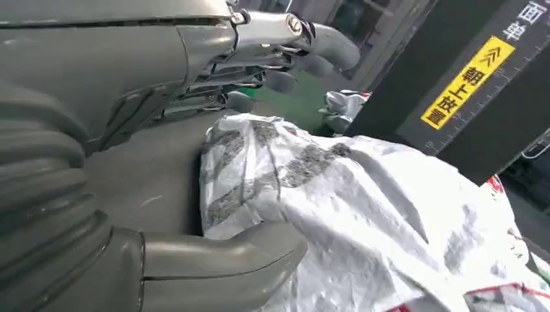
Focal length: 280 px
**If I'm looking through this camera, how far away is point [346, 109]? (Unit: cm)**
34.4 centimetres.

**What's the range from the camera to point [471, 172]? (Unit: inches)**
8.9 inches.

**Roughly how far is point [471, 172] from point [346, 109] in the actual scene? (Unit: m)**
0.157 metres.

